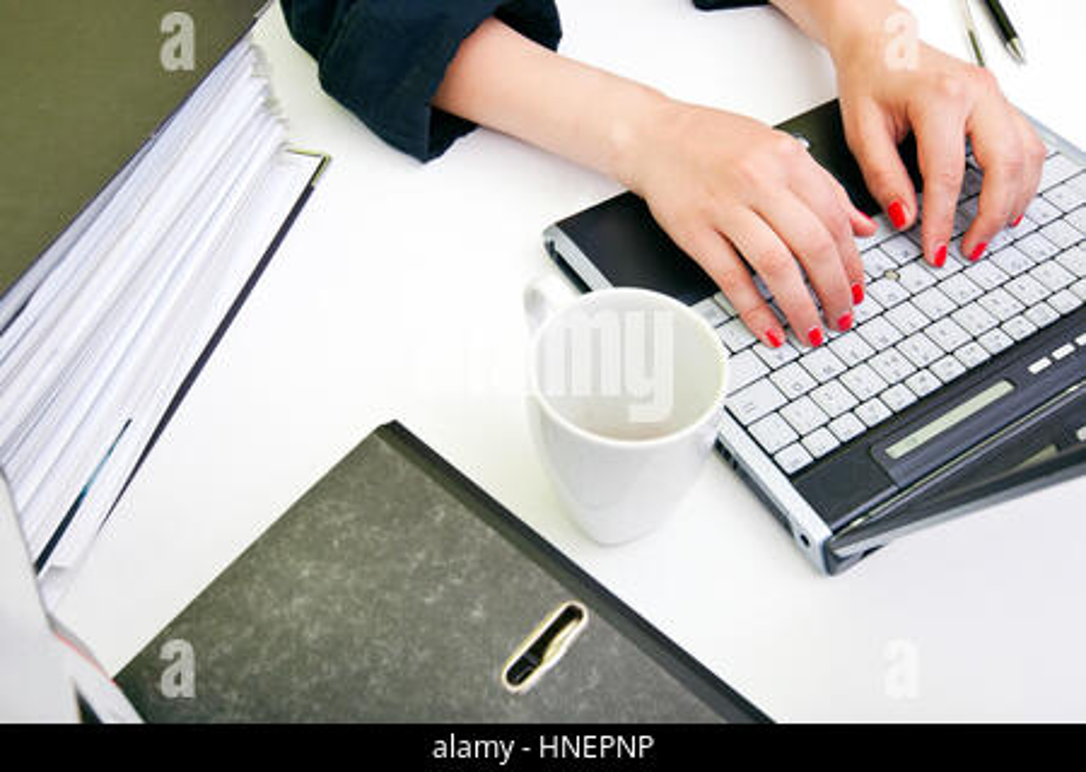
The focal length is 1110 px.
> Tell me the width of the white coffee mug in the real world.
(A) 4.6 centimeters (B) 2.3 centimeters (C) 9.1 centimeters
(C) 9.1 centimeters
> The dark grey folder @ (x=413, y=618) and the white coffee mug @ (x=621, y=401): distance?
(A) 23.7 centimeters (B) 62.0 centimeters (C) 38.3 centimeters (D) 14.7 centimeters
(D) 14.7 centimeters
